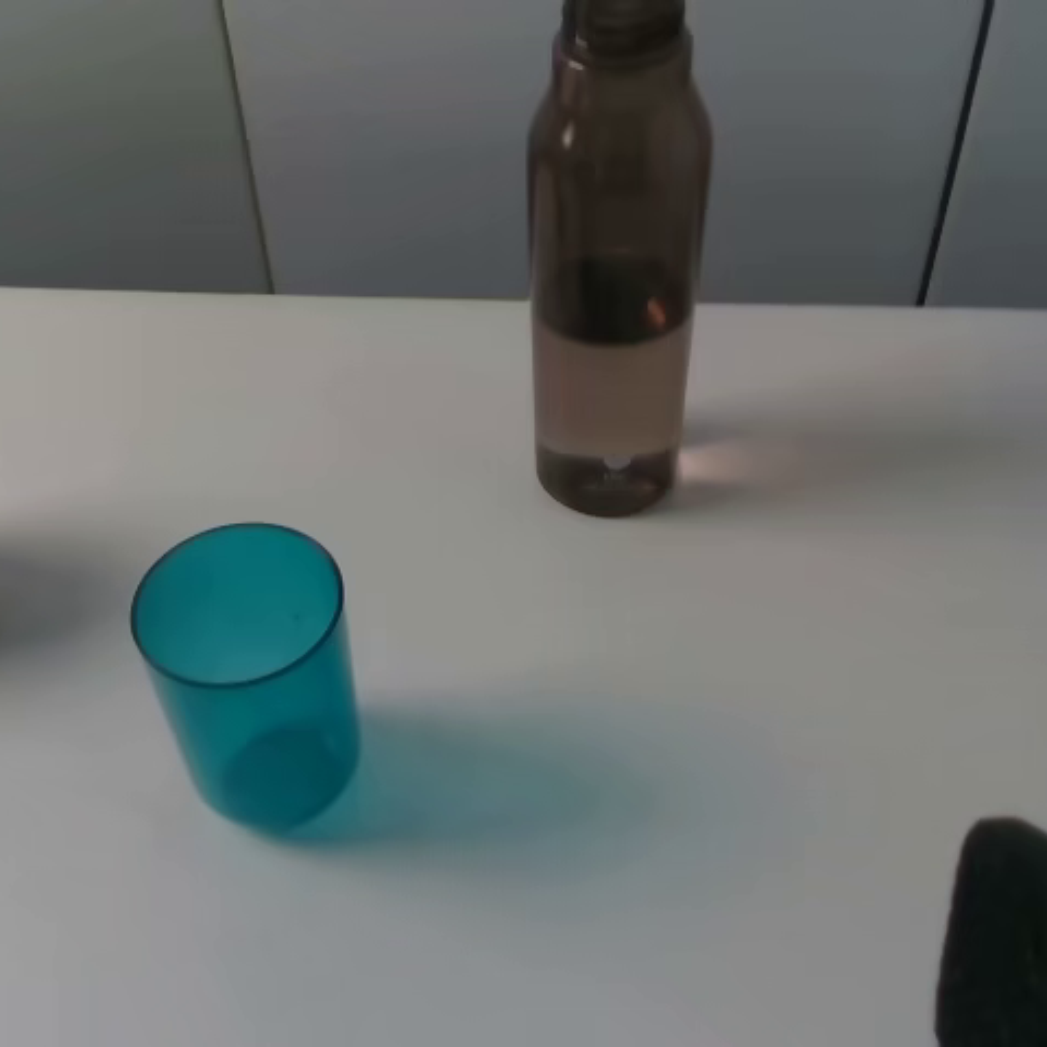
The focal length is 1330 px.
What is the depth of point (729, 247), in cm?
82.6
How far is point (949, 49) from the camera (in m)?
0.72
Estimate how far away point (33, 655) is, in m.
0.54
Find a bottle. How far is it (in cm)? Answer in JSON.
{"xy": [620, 131], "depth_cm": 44.2}
